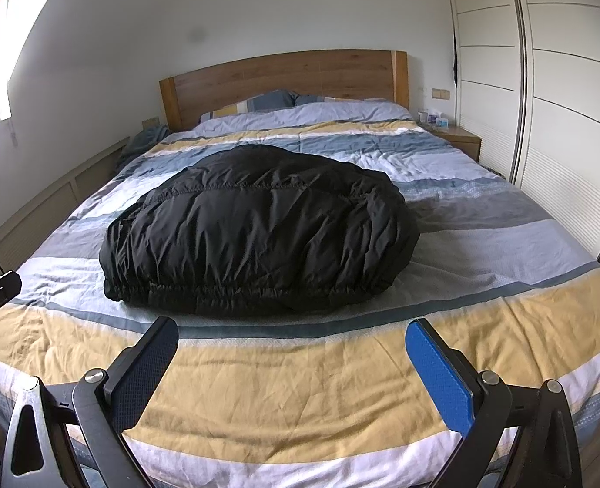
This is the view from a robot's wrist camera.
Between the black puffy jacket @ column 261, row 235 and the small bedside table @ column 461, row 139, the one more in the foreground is the black puffy jacket.
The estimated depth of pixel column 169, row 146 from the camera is 1.433 metres.
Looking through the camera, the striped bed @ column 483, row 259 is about 0.406 metres away.
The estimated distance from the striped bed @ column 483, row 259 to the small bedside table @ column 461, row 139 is 1.585 metres.
